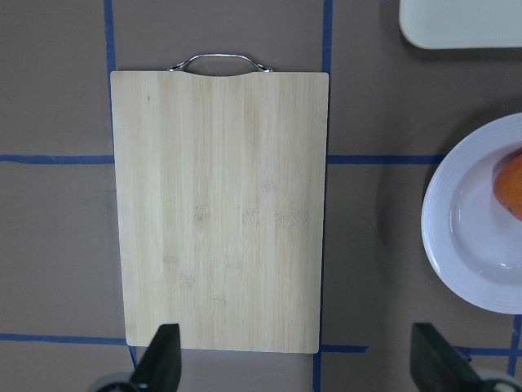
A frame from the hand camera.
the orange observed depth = 15 inches
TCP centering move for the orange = 9 inches right and 2 inches up
